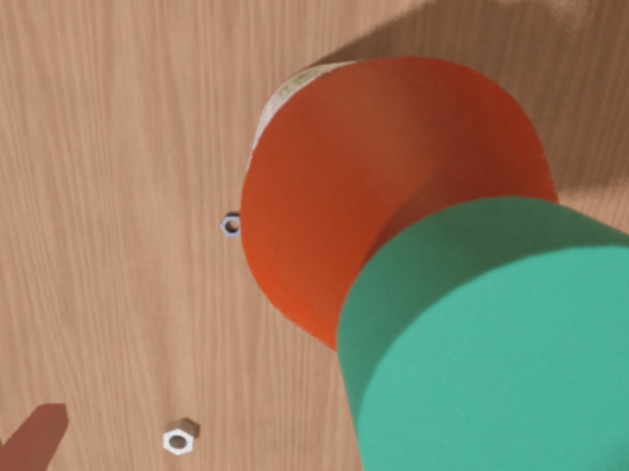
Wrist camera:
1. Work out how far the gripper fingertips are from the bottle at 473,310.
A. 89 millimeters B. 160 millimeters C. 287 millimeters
A
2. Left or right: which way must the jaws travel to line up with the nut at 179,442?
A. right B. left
B
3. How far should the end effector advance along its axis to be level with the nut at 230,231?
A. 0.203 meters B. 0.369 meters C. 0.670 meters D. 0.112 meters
D
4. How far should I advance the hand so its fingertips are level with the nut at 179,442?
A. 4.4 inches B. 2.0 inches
A
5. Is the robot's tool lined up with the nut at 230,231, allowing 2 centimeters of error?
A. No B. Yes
B
